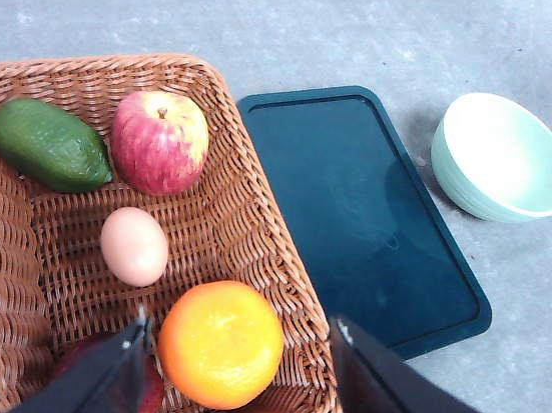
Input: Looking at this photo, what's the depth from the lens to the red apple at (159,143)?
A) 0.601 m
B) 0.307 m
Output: B
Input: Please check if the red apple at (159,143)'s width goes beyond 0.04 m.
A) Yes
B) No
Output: A
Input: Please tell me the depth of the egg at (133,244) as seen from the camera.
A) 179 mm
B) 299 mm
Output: B
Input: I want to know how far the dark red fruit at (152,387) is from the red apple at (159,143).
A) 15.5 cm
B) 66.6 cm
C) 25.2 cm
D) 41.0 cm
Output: A
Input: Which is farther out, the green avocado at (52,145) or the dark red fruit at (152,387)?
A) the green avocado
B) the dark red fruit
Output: A
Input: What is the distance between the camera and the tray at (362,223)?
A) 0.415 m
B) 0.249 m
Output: A
